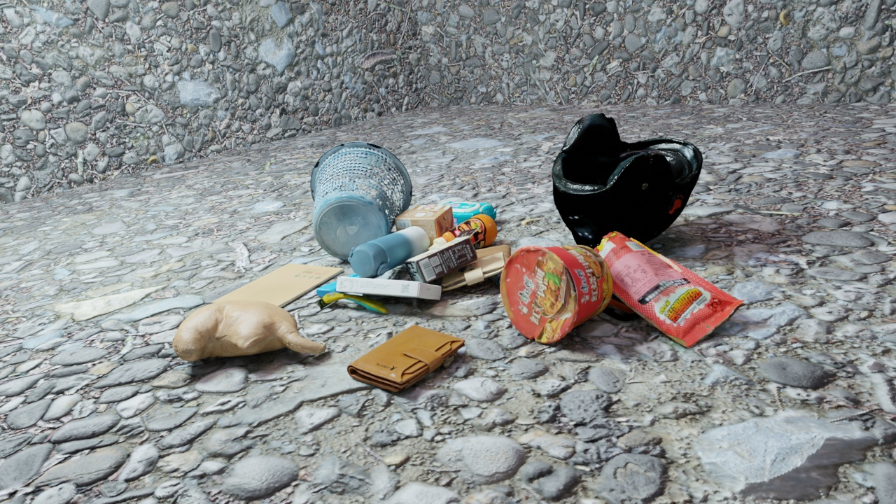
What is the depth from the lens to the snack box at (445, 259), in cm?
112.9
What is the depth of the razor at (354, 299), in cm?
107.7
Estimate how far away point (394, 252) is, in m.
1.156
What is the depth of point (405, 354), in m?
0.856
